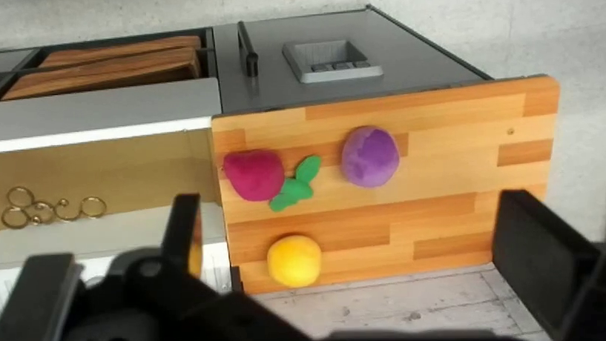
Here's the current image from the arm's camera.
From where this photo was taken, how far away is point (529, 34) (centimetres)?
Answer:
124.9 centimetres.
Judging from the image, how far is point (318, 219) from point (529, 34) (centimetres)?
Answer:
83.2 centimetres.
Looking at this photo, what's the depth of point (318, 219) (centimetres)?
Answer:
67.3 centimetres.
